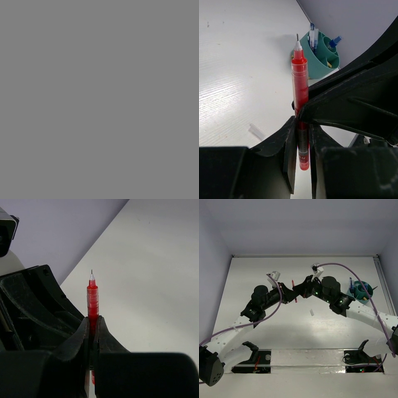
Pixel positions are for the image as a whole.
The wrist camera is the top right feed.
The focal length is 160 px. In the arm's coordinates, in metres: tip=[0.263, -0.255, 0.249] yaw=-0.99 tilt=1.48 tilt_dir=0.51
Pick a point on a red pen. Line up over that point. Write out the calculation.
Red pen: at (299, 76)
Where the gripper would land: (303, 119)
Gap right in the picture ≈ -0.042 m
Gap up in the picture ≈ -0.006 m (measured in the arm's xy plane; from this camera angle, the point appears above the landing spot)
Picture right, in the arm's axes = (cos(yaw), sin(yaw)) = (cos(-0.99), sin(-0.99)) = (0.549, -0.836)
Picture up, in the arm's axes = (-sin(yaw), cos(yaw)) = (0.836, 0.549)
Move = gap right · picture right + gap up · picture up = -0.042 · (0.549, -0.836) + (-0.006) · (0.836, 0.549) = (-0.028, 0.032) m
Target = tip + move = (0.263, -0.255) + (-0.028, 0.032) = (0.235, -0.223) m
Length of the move = √((-0.028)² + 0.032²) = 0.043 m
Lined up to begin with (within 0.02 m)? 0.043 ≥ 0.02, so no
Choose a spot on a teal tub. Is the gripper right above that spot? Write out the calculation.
Teal tub: at (322, 65)
Where the gripper would land: (303, 119)
Gap right in the picture ≈ 0.174 m
Gap up in the picture ≈ 0.289 m
Picture right, in the arm's axes = (cos(yaw), sin(yaw)) = (cos(-0.99), sin(-0.99)) = (0.549, -0.836)
Picture up, in the arm's axes = (-sin(yaw), cos(yaw)) = (0.836, 0.549)
Move = gap right · picture right + gap up · picture up = 0.174 · (0.549, -0.836) + 0.289 · (0.836, 0.549) = (0.337, 0.013) m
Target = tip + move = (0.263, -0.255) + (0.337, 0.013) = (0.600, -0.242) m
Length of the move = √(0.337² + 0.013²) = 0.337 m
Lined up (within 0.02 m)? 0.337 ≥ 0.02, so no
